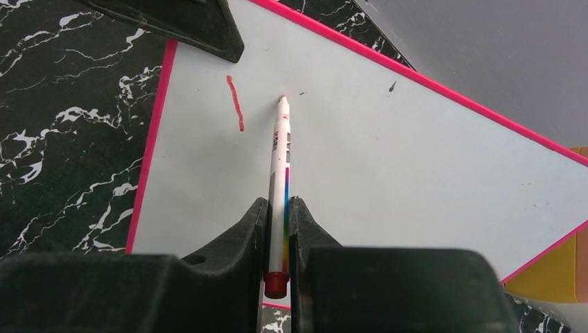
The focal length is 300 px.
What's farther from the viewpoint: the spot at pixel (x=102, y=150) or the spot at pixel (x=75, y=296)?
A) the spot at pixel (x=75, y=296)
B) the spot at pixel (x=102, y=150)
B)
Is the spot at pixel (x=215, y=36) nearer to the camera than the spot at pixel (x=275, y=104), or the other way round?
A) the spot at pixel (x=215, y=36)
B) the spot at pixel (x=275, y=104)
A)
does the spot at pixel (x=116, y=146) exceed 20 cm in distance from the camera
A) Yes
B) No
A)
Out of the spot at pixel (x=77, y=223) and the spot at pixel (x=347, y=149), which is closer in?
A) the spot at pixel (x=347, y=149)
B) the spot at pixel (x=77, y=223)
A)
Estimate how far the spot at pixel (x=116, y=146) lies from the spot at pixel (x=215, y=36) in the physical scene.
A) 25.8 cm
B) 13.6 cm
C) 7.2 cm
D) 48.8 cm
A)
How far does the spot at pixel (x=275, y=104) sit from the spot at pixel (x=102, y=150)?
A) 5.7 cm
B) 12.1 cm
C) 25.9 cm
C)
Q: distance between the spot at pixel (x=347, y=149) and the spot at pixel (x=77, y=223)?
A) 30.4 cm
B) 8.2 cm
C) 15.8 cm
A)
